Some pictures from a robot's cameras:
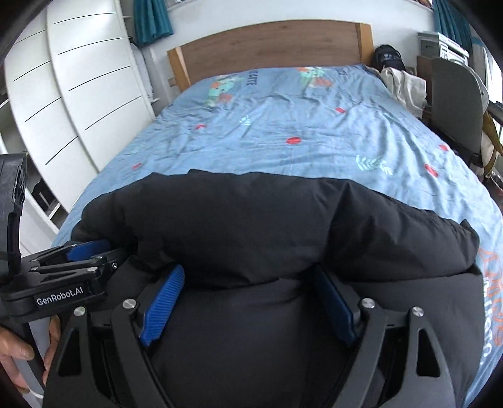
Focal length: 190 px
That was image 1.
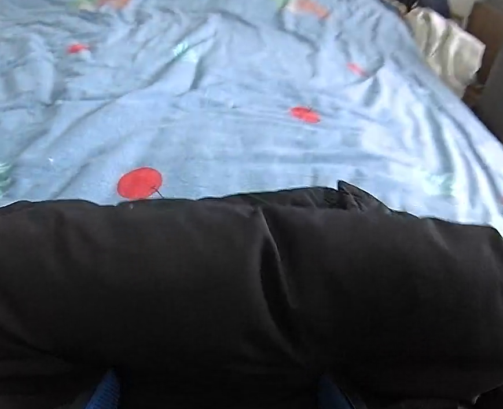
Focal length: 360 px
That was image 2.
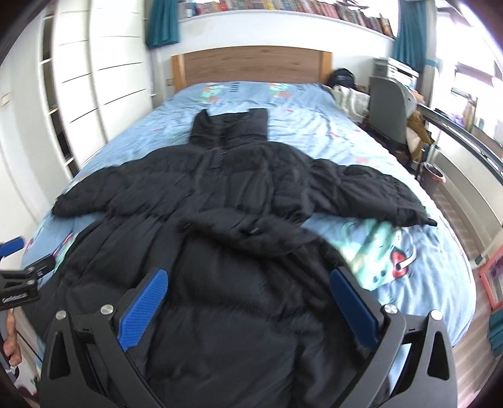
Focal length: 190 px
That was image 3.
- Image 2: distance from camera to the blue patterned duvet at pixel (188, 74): 51.5 cm
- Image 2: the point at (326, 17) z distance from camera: 93.6 cm
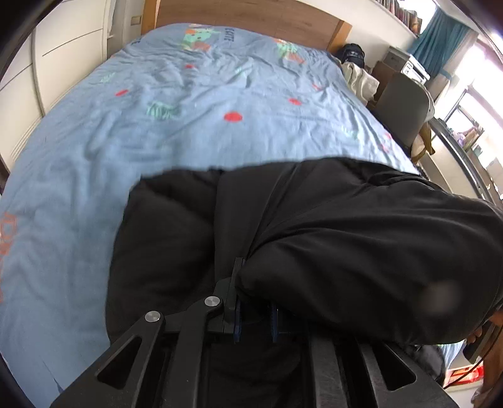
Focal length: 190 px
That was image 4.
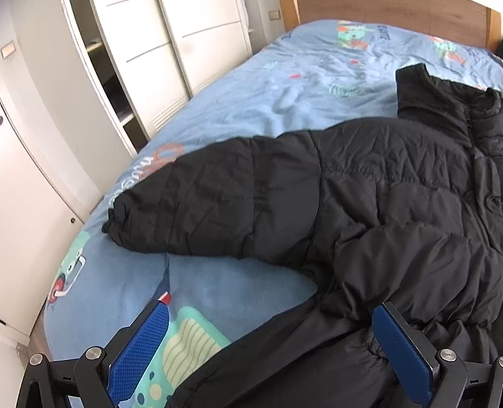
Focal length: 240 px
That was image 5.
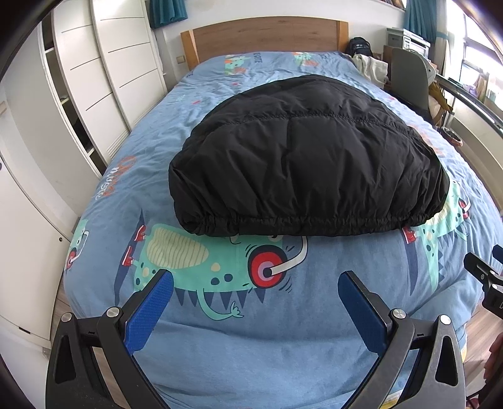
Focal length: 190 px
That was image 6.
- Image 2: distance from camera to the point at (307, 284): 8.6 cm
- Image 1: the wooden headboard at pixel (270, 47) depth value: 103.9 cm
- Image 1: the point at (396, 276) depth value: 9.7 cm
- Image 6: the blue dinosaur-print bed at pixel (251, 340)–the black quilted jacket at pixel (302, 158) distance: 27.3 cm
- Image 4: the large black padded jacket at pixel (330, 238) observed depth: 7.7 cm
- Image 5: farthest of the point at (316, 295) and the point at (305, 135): the point at (305, 135)
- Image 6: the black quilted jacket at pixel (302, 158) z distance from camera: 23.4 cm
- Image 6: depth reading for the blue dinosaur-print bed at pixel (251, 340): 24.7 cm
